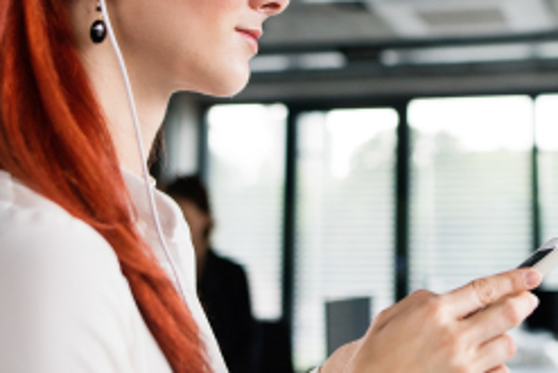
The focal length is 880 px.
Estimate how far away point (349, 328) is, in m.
3.46
